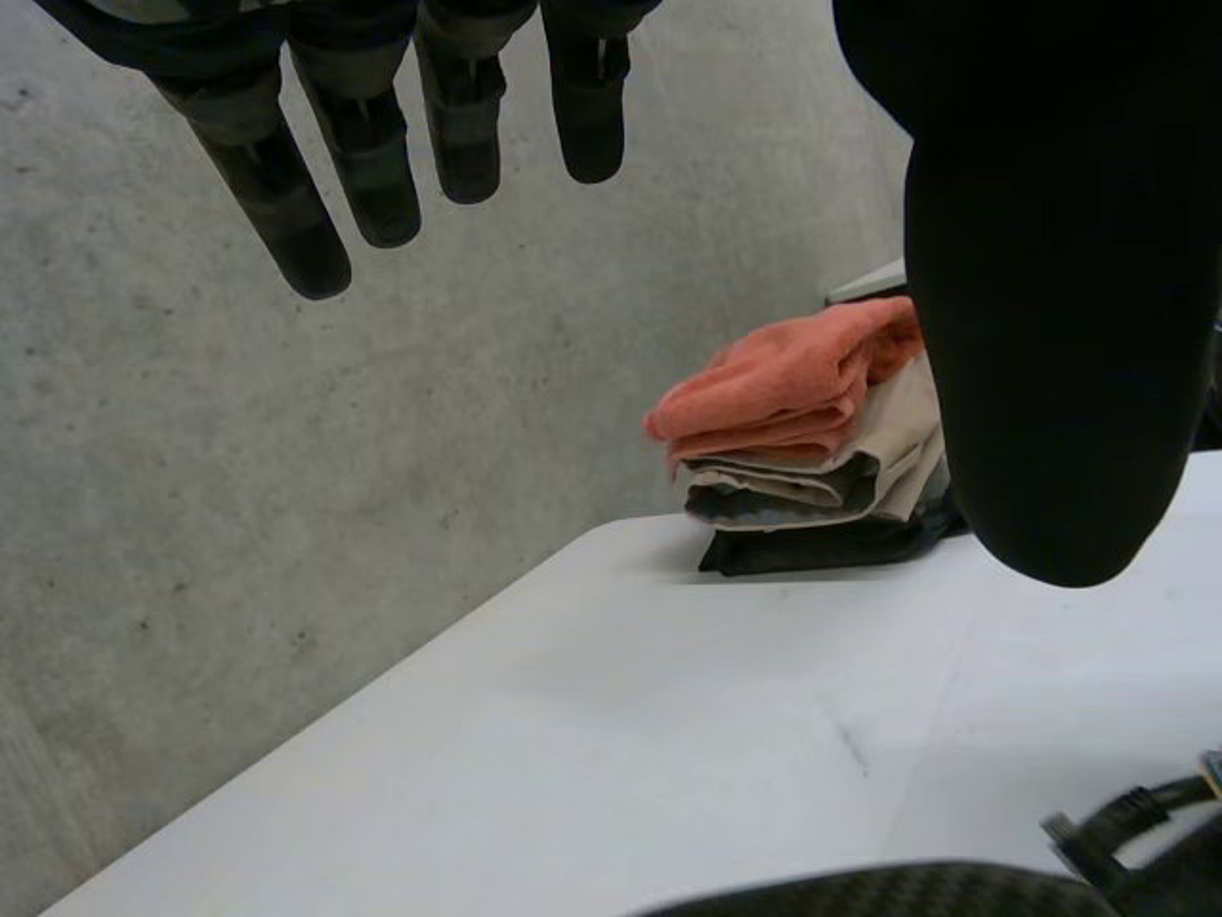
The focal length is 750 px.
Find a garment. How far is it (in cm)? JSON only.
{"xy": [787, 386], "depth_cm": 56.8}
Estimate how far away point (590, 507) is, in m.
1.038
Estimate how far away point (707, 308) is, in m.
1.338
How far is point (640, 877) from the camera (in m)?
0.364
